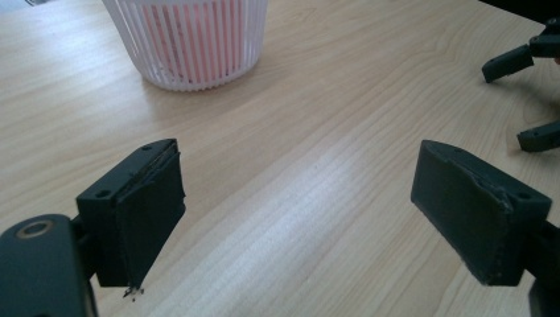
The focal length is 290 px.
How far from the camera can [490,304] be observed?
170 millimetres

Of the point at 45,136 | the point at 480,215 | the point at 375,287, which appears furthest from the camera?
the point at 45,136

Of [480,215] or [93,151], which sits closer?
[480,215]

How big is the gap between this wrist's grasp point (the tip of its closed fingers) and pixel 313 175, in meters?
0.11

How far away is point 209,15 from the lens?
213 mm

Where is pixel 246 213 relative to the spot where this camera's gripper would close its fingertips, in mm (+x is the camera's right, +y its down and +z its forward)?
(-33, 36, 86)

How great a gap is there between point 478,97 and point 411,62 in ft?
0.25

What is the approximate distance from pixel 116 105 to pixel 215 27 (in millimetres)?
114

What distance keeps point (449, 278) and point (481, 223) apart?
13.3 centimetres

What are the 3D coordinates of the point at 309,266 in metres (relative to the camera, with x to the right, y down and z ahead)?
(0.018, 0.067, 0.178)

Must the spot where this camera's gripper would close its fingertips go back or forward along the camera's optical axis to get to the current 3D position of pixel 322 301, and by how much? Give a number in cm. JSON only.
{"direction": "forward", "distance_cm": 5.5}

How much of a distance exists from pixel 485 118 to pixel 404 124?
3.33 inches

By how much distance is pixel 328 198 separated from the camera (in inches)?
8.19

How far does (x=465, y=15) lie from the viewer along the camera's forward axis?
0.40 m

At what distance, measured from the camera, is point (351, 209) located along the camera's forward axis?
204mm

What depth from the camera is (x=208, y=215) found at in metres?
0.20

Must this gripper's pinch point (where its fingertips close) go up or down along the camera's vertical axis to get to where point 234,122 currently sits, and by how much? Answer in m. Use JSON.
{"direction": "up", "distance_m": 0.034}

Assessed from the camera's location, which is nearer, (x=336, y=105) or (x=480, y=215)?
(x=480, y=215)

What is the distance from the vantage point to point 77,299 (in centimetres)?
4.6

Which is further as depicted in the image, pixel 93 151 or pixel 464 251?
pixel 93 151

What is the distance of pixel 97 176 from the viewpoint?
20.8 cm

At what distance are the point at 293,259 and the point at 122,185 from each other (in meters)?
0.13

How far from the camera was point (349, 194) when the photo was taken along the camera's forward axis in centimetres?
21.1

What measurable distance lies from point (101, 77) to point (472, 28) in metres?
0.45

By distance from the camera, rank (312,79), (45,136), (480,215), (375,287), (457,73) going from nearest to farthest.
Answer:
(480,215)
(375,287)
(45,136)
(312,79)
(457,73)

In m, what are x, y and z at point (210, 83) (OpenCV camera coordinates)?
(-0.063, -0.068, 0.260)

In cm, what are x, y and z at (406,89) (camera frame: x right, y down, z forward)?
(12.8, -7.1, 29.1)
